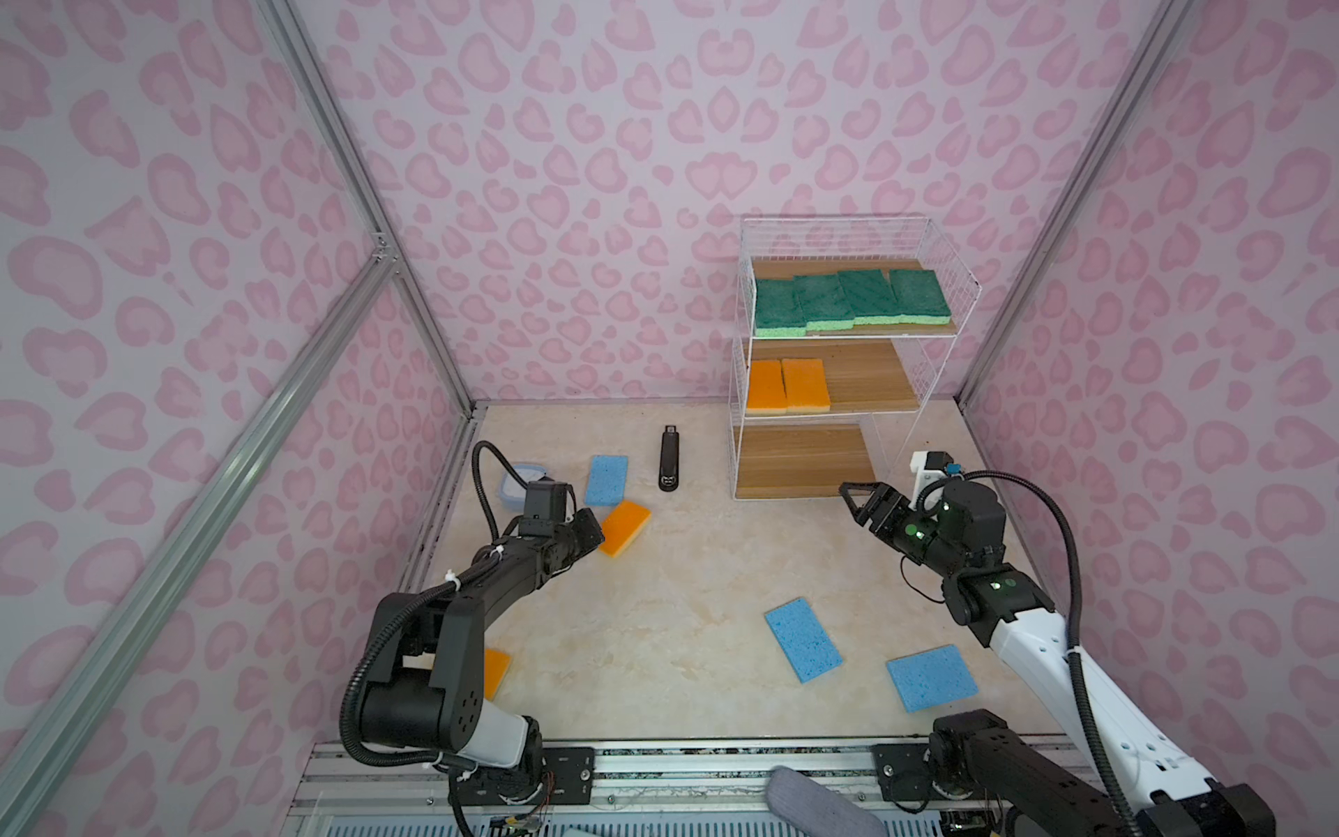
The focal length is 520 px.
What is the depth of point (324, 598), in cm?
81.6
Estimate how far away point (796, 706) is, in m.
0.815
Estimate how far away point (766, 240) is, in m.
0.957
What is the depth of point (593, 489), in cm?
106.2
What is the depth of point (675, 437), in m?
1.143
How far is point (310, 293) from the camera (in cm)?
78.6
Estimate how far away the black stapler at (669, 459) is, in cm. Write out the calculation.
Real span ≈ 14.9 cm
Endpoints: (669, 425), (669, 493)
Apparent span = 493 - 425 = 68 px
Depth = focal length · real span / apparent span = 520 · 14.9 / 68 = 113.9 cm
